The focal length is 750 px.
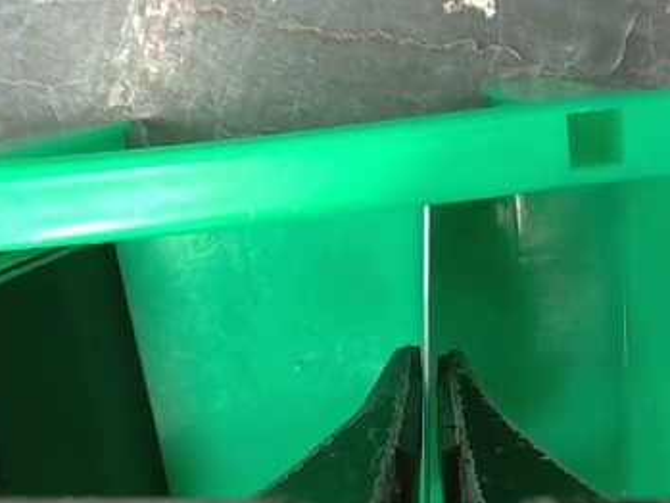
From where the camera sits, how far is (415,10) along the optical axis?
162mm

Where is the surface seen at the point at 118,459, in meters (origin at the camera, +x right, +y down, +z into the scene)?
(-0.049, 0.047, 0.177)

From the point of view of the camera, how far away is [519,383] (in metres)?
0.178

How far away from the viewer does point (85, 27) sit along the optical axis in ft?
0.555

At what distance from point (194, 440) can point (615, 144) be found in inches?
5.35

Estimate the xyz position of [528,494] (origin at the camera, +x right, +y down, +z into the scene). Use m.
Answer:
(0.020, 0.026, 0.077)

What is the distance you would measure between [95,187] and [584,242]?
0.368ft

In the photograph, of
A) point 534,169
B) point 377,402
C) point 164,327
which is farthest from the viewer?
point 164,327

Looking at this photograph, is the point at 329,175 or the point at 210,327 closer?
the point at 329,175

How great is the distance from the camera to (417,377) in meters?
0.127

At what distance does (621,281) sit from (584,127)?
0.300 ft

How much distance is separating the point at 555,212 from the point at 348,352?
0.193 feet

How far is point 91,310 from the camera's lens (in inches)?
6.73

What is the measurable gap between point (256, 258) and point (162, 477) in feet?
0.203

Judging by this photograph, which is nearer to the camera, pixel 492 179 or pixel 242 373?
pixel 492 179

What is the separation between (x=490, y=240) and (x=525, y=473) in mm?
91

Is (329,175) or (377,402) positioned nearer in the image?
(329,175)

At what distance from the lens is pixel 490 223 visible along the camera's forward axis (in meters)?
0.168

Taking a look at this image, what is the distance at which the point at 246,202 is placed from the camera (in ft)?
0.312

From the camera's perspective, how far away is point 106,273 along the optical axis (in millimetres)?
177

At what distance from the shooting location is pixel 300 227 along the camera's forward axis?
6.84 inches

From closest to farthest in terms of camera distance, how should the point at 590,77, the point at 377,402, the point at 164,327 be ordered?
1. the point at 377,402
2. the point at 590,77
3. the point at 164,327

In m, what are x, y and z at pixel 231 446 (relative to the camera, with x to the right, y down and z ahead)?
(-0.025, 0.048, 0.189)
